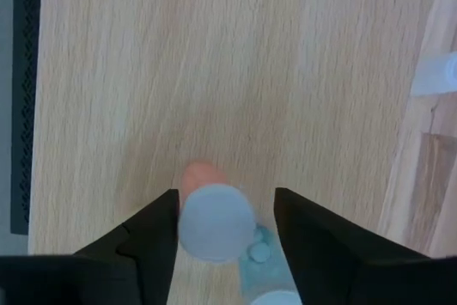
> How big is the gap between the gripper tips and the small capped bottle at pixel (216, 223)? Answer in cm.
Around 2.0 centimeters
